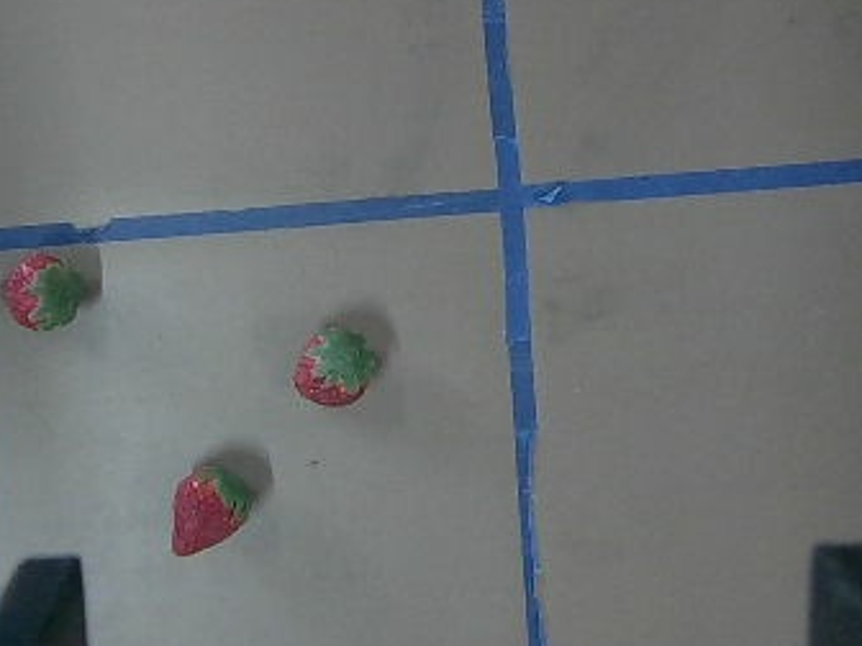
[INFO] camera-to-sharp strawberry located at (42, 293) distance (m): 0.496
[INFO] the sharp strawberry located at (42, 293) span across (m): 0.032
